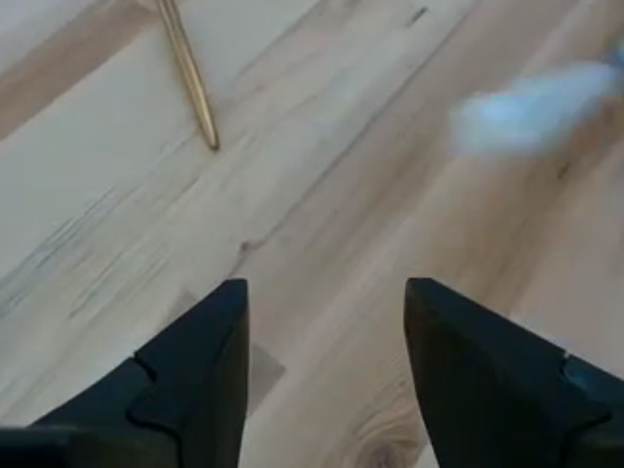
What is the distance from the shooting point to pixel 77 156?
0.706 ft

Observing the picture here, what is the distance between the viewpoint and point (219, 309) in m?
0.091

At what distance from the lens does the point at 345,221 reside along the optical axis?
0.694 ft

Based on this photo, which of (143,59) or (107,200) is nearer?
(107,200)

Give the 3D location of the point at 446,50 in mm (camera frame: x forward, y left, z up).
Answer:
(255, -55, 76)

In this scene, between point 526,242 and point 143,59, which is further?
point 143,59

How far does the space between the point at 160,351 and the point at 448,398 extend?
41 mm

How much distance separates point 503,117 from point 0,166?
0.614 ft

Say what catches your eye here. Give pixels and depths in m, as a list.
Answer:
- utensil (543, 105): 0.244 m

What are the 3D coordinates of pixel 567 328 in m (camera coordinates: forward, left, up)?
(0.199, -0.079, -0.029)

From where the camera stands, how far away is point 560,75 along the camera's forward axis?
25.3cm

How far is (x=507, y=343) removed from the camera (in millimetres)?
82

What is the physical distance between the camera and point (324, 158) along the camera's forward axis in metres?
0.224

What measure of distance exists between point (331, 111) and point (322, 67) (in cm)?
2.3

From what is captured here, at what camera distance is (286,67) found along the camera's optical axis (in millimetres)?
244

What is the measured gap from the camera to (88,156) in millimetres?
216

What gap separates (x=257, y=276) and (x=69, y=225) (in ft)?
0.216

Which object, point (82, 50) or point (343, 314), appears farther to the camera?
point (82, 50)
